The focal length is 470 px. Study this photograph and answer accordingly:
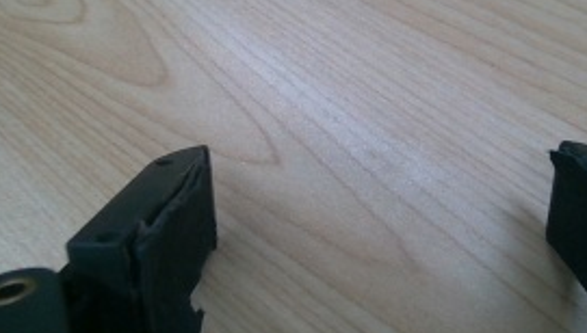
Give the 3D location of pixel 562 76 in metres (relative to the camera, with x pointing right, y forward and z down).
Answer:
(0.078, 0.127, -0.026)

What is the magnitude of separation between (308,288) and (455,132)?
57 millimetres

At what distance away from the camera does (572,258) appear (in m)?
0.08

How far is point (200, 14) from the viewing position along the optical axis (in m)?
0.15

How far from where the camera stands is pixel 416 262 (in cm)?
11.3

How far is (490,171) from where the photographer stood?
0.12 meters

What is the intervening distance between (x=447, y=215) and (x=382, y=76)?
4.5cm

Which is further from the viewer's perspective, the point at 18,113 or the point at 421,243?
the point at 18,113

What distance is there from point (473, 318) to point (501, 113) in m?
0.06

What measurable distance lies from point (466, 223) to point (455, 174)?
14 millimetres

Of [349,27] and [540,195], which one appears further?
[349,27]

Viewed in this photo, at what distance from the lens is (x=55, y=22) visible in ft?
0.51

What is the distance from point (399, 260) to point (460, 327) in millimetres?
20

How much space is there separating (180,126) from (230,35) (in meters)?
0.03

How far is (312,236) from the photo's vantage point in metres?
0.12

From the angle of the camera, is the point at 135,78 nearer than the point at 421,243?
No

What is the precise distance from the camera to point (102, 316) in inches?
2.64

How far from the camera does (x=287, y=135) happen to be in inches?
5.15

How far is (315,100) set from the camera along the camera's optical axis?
0.13m

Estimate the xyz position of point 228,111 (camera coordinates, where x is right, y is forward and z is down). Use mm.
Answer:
(-18, 136, -16)

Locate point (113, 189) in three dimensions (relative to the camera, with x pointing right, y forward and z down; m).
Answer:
(-0.047, 0.131, 0.006)
